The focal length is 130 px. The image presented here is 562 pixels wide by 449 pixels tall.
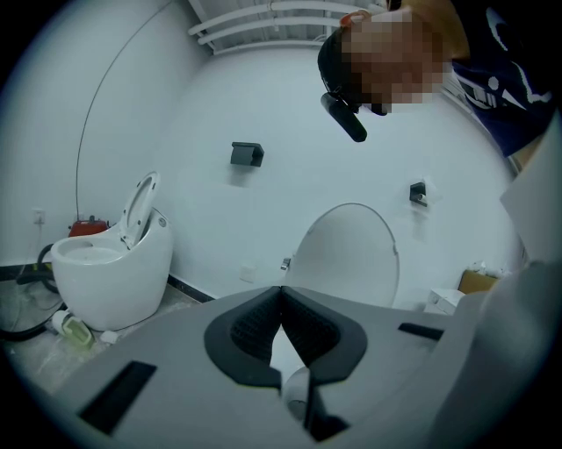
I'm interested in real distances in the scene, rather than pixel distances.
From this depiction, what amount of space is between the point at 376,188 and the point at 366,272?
0.598 meters

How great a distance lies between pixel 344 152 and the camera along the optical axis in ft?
2.462

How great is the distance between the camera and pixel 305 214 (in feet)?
2.540

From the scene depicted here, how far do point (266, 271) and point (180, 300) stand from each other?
73.6 cm

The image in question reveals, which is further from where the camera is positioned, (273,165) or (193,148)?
(193,148)

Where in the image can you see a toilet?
(111, 274)

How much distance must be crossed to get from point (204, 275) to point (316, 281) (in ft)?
2.721

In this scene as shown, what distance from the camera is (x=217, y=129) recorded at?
0.877 m

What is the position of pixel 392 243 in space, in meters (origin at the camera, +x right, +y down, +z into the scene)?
(0.403, 0.073, 0.387)

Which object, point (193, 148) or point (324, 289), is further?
point (193, 148)

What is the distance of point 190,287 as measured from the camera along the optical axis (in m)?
0.863

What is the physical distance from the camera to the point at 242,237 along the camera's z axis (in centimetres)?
81.9

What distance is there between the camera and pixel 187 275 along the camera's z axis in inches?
34.46

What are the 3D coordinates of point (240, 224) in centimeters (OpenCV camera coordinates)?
(-25.5, 0.8, 82.4)

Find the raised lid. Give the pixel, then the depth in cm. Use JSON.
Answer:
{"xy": [344, 255], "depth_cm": 42.0}

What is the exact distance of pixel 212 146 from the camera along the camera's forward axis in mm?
875

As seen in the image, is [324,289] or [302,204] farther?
[302,204]

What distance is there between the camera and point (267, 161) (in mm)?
814

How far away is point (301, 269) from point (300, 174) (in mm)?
583
